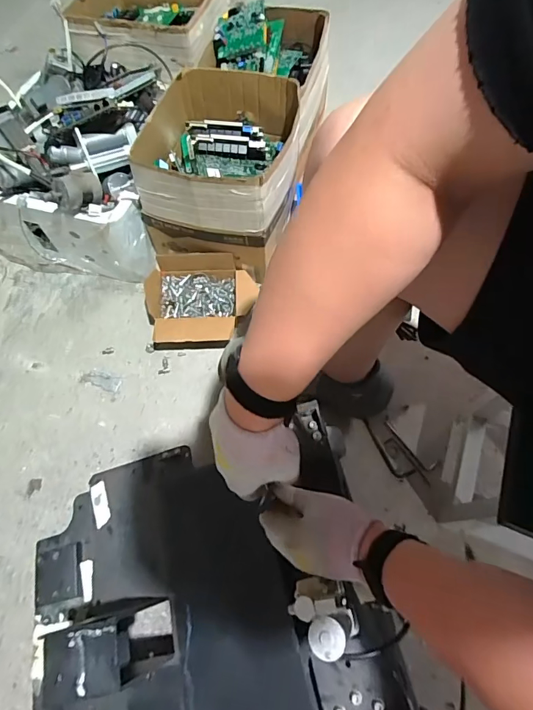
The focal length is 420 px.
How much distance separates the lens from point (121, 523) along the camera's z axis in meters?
0.629

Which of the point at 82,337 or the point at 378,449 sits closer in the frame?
the point at 378,449

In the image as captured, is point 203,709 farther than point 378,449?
No

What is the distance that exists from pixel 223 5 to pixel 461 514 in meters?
1.066

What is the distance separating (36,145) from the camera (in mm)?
711

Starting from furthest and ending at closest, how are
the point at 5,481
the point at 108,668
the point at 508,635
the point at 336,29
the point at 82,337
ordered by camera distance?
the point at 336,29 > the point at 82,337 > the point at 5,481 > the point at 108,668 > the point at 508,635

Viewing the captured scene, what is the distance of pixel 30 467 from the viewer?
0.762 meters

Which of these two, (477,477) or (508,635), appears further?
(477,477)

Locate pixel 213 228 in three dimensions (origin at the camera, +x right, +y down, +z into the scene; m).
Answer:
(-0.096, -0.232, 0.740)

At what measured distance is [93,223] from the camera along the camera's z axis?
73.2cm

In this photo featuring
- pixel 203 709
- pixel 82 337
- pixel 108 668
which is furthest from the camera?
pixel 82 337

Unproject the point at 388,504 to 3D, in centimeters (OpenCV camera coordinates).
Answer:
(19.2, 23.1, 71.2)

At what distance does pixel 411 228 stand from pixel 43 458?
2.481 feet

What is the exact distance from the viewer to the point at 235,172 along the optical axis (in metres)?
0.742

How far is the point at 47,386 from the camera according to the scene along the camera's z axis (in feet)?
2.667

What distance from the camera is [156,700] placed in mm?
572

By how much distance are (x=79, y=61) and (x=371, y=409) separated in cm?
93.1

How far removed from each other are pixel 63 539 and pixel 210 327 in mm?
420

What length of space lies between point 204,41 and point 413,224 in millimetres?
831

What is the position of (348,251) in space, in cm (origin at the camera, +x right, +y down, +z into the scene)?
(5.2, -6.7, 26.5)

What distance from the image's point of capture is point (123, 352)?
2.758 feet

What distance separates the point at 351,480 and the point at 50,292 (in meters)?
0.722

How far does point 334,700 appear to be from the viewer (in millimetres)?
541
